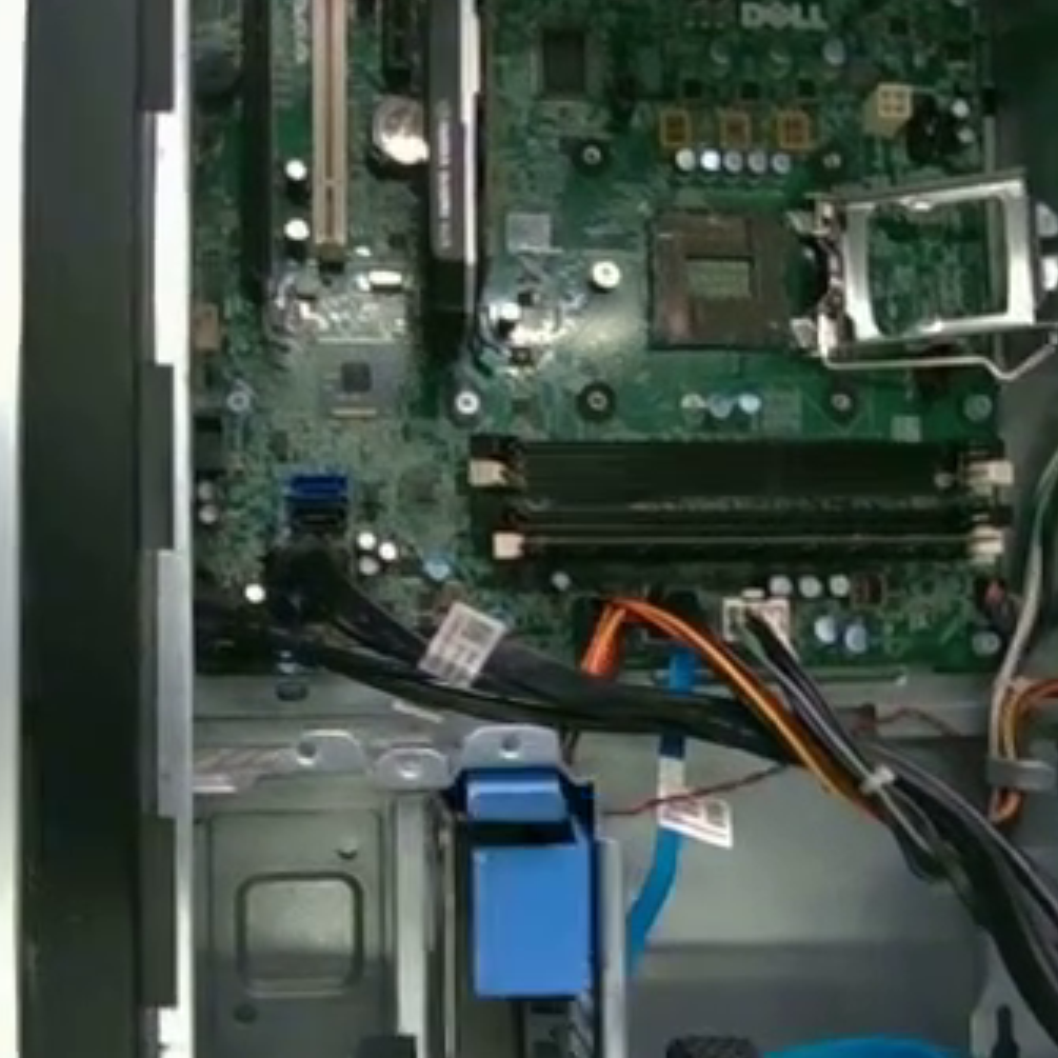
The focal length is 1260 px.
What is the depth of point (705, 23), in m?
0.382
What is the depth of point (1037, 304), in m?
0.358
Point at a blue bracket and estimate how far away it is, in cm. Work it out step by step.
Position in the image: (525, 816)
Edges: (525, 769), (525, 996)
Apparent size = 996 - 769 = 227 px
Actual size ≈ 4.1 cm
Depth = focal length * actual size / apparent size = 1260 * 4.1 / 227 = 22.8 cm
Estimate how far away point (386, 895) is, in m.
0.373
